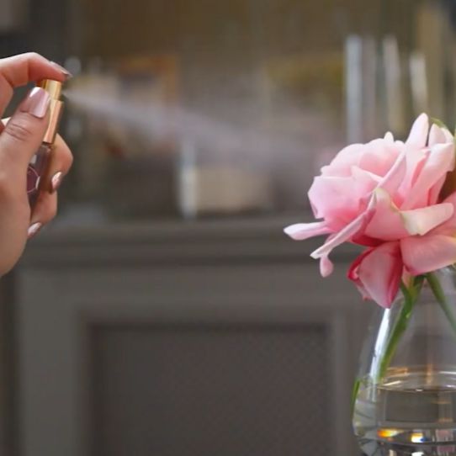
| width (the rose petal at (380, 273)) | 35 mm |
| the perfume bottle camera distance | 1031 mm |
| larger of pair the perfume bottle and the gold bottle cap | The perfume bottle |
| camera depth of the rose petal at (380, 273) | 927 mm |
